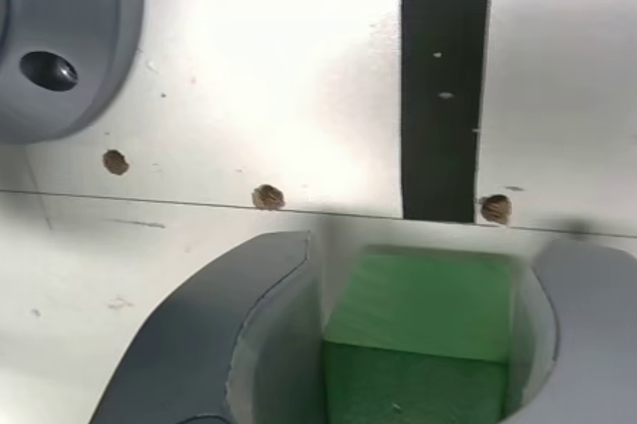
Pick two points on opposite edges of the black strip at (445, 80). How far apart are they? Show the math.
Physical size: about 2.0 cm
Opposite edges: (400, 77), (482, 83)
Size in the image = sqrt((482 - 400)^2 + (83 - 77)^2) = 82 px
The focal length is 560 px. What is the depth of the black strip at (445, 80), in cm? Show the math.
Depth = focal length * physical size / size in the image = 560 * 2.0 / 82 = 13.7 cm
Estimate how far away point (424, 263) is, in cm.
14.7
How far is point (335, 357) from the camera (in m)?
0.12
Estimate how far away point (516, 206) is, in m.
0.15
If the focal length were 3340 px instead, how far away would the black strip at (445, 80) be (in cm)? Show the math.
Depth = focal length * physical size / size in the image = 3340 * 2.0 / 82 = 81.5 cm
